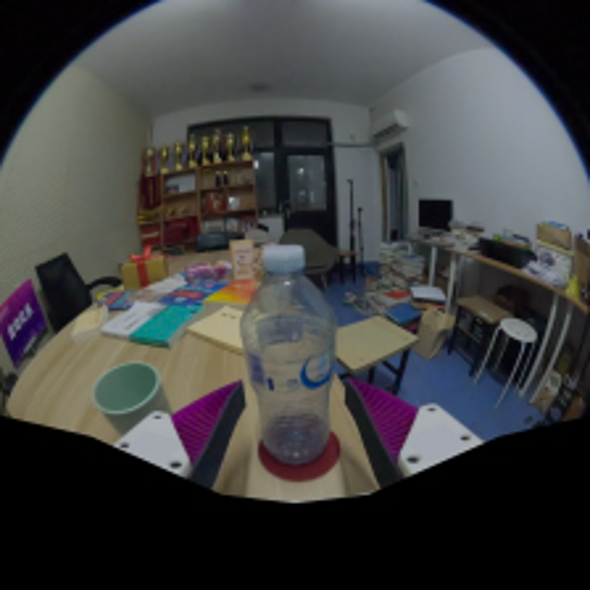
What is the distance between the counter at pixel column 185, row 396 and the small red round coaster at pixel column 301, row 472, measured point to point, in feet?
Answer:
around 0.7 feet
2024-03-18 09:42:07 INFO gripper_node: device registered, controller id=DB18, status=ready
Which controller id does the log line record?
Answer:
The log line records the controller id DB18.
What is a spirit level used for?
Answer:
A spirit level is used to check whether a surface is perfectly horizontal or vertical.
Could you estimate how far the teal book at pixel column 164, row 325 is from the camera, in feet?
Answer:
around 1.6 feet
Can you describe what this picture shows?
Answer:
A wide fisheye view shows a gripper around a plastic bottle on a wooden table, in a cluttered room with books, shelves of trophies and a desk with a monitor.
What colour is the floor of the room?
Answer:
Blue
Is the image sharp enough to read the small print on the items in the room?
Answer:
No, the image is too soft and low in resolution to read small print.
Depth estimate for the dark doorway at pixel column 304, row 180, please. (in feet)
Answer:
around 11.0 feet
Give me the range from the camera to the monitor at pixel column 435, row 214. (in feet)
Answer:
around 7.1 feet
